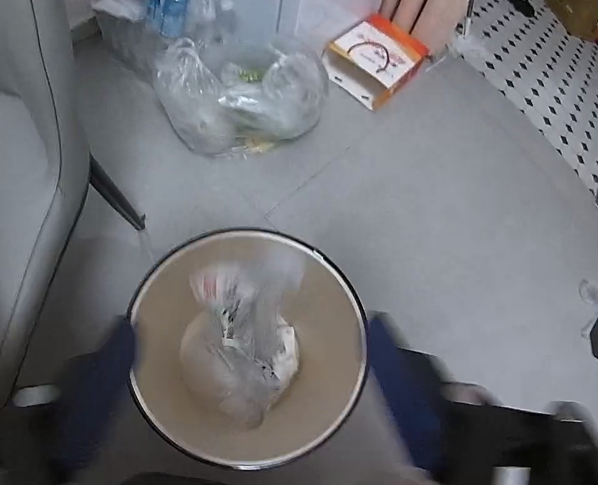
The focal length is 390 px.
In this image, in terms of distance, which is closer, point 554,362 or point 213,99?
point 213,99

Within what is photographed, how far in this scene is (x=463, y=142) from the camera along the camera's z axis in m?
1.049

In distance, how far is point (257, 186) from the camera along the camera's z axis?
878mm

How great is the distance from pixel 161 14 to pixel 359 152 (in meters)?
0.579

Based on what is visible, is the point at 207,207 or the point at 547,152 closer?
the point at 207,207

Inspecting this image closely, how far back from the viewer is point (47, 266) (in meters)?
0.349

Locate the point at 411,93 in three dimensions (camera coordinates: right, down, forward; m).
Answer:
(0.351, -0.443, 1.075)

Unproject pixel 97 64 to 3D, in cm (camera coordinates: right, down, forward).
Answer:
(-57.1, -51.3, 91.8)

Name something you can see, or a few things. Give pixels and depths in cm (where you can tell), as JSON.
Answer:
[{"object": "round trash bin", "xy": [149, 320]}, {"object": "orange-white box", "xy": [375, 59], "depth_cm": 94.9}]

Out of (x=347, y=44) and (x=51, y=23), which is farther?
(x=347, y=44)

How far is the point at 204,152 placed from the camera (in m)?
0.859

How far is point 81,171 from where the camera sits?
39.0cm

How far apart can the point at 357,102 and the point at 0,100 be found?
0.878 m

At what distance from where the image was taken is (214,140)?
819 mm

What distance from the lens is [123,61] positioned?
0.922 metres

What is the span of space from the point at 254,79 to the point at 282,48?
9.0cm

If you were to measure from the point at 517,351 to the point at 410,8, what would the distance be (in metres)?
1.002

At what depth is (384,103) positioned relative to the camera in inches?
40.70
